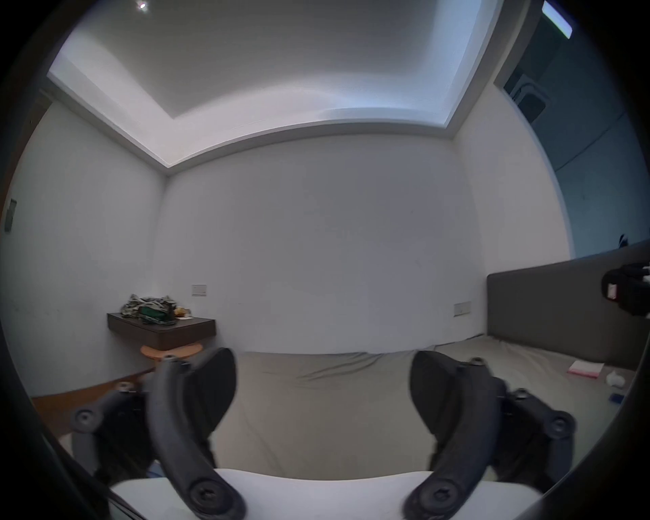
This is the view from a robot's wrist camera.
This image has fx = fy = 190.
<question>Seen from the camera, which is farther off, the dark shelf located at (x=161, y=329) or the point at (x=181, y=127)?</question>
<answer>point at (x=181, y=127)</answer>
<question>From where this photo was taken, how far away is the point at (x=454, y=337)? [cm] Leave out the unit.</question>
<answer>121.5</answer>
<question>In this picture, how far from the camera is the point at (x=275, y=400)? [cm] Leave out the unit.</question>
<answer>67.8</answer>
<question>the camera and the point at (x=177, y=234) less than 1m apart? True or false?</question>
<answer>False</answer>
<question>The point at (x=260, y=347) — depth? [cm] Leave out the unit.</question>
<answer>133.6</answer>
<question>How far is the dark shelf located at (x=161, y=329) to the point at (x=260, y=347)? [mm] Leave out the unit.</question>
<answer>742</answer>
